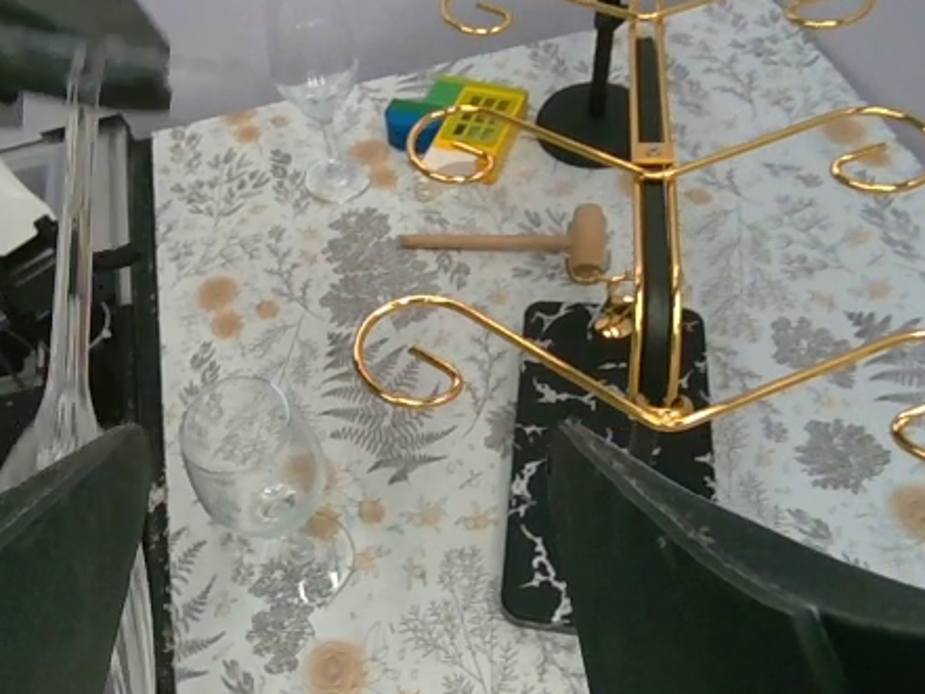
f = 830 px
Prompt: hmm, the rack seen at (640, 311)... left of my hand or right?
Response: The answer is right.

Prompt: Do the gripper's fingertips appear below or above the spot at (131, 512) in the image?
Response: The gripper's fingertips appear above the spot at (131, 512) in the image.

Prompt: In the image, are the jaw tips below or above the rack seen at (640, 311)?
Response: The jaw tips appear below the rack seen at (640, 311) in the image.

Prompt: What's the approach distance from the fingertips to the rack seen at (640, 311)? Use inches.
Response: 6.1 in along the approach axis.

